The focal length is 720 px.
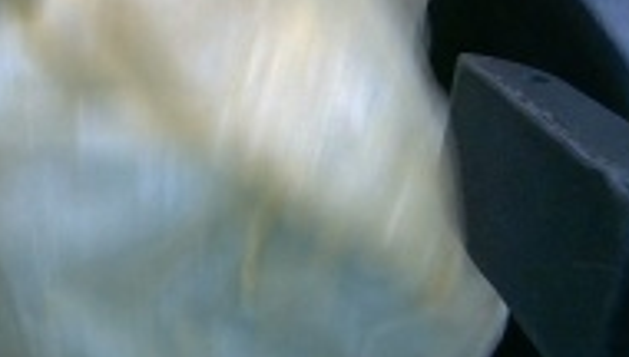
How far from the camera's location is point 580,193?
0.09 m

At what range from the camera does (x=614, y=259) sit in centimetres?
8.6

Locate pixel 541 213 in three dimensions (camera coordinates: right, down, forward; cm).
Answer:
(2.7, 0.4, 9.8)

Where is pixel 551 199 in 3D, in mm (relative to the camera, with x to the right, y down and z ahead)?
(28, 2, 96)

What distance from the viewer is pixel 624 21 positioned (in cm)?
160.0

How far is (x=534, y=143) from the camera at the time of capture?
0.322 feet

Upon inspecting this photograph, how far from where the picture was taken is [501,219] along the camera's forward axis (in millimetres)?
107

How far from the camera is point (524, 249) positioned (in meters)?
0.10

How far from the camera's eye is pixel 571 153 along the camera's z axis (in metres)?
0.09

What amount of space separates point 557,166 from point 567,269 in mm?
12

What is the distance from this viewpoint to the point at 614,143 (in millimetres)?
92

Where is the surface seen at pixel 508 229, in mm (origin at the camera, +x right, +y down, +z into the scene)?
(25, 7, 105)

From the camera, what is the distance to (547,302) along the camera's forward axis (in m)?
0.10
